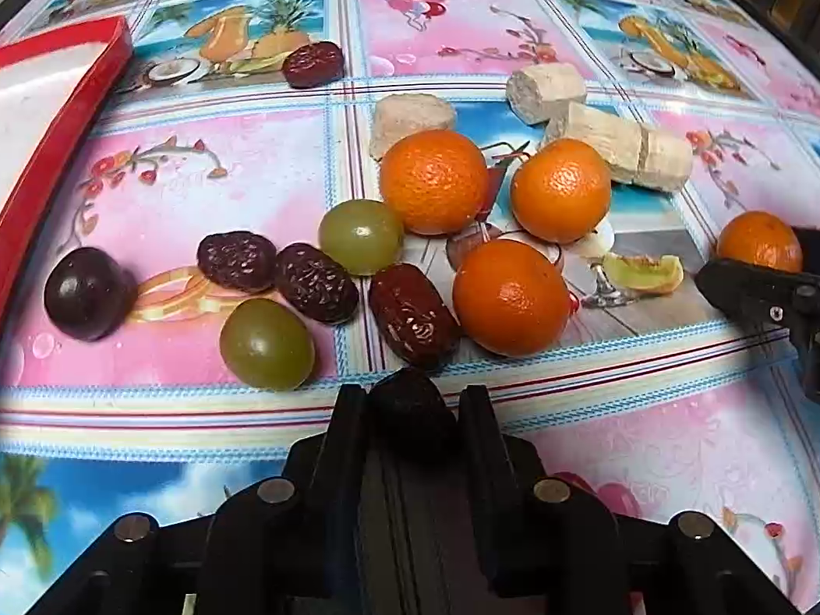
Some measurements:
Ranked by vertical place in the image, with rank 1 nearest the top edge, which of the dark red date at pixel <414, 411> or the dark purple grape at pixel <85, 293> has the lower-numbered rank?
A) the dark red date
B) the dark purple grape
B) the dark purple grape
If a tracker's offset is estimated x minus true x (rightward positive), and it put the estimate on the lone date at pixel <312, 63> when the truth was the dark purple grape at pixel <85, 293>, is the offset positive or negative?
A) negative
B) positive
B) positive
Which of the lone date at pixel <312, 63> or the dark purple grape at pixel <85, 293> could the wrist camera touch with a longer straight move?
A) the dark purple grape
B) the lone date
B) the lone date
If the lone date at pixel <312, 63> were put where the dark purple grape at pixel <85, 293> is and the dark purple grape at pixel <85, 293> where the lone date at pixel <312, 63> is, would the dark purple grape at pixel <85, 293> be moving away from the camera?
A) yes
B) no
A) yes
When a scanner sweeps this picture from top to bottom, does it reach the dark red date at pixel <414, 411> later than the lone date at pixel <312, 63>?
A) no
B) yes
B) yes
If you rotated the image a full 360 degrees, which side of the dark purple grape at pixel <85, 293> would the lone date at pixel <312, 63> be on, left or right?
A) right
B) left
A) right
